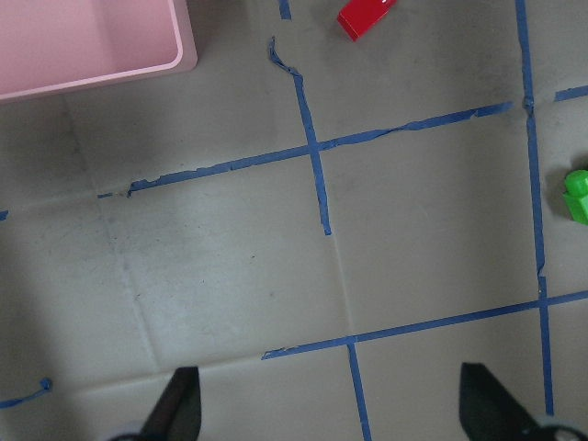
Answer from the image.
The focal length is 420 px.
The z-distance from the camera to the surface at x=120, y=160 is 47.3 centimetres.
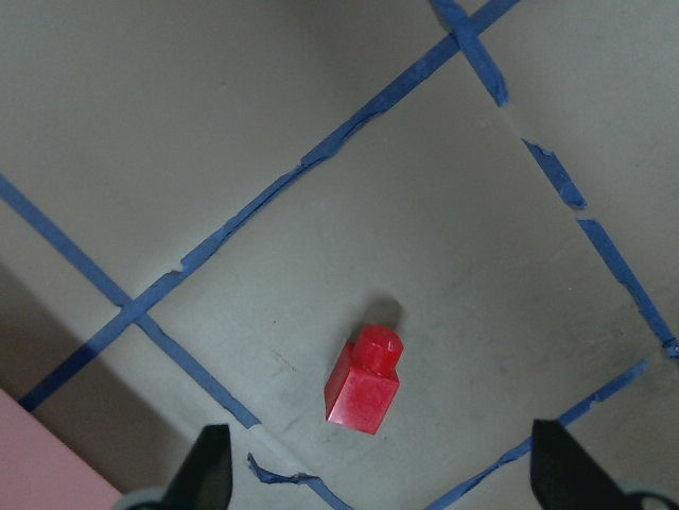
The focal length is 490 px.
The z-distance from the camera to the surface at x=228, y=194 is 24.3 centimetres.
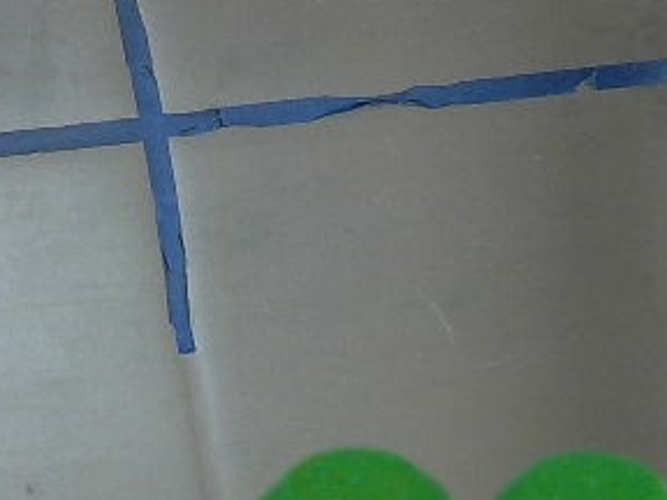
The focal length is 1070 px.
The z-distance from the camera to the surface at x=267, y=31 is 42.7 centimetres.
